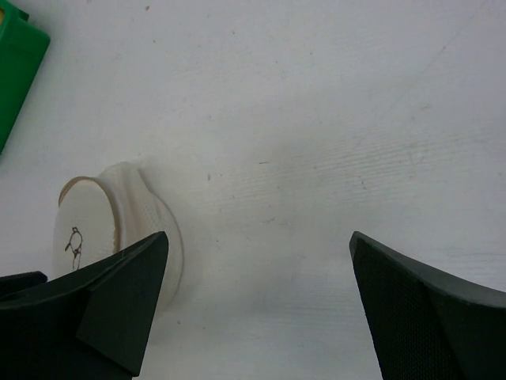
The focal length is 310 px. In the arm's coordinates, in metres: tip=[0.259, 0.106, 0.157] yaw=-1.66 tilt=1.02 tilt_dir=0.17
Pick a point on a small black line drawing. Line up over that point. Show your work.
Small black line drawing: at (74, 245)
Going straight down, the gripper lands at: (321, 228)
Gap right in the image: about -0.252 m
Gap up in the image: about -0.020 m
Image right, in the arm's axes = (cos(yaw), sin(yaw)) = (cos(-1.66), sin(-1.66)) = (-0.089, -0.996)
Image up, in the arm's axes = (-sin(yaw), cos(yaw)) = (0.996, -0.089)
Move = gap right * image right + gap up * image up = -0.252 * (-0.089, -0.996) + (-0.020) * (0.996, -0.089) = (0.003, 0.253) m
Goal = tip + move = (0.259, 0.106) + (0.003, 0.253) = (0.262, 0.359) m
Length of the move = sqrt(0.003^2 + 0.253^2) = 0.253 m
Lined up already (within 0.02 m)? 0.253 >= 0.02, so no
